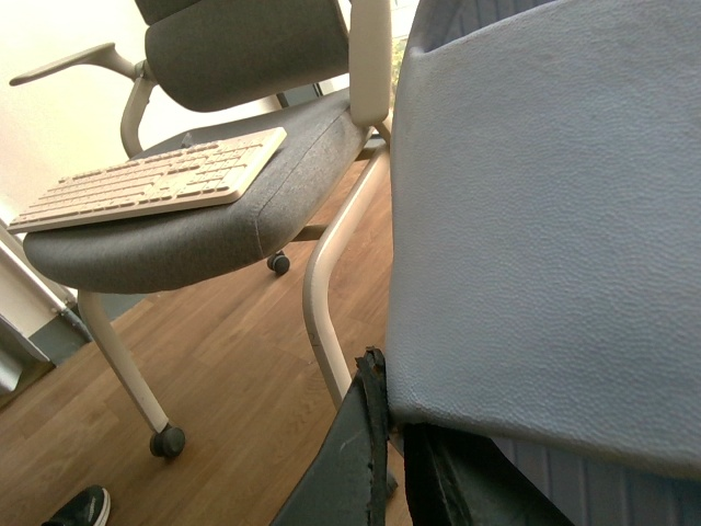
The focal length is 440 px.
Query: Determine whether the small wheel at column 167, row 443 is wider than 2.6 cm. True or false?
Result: True.
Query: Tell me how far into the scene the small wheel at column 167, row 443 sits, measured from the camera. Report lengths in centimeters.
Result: 81.5 cm.
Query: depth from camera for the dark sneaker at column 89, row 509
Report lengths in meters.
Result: 0.745 m.
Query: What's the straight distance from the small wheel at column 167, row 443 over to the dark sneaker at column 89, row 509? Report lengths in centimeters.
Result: 15.3 cm.
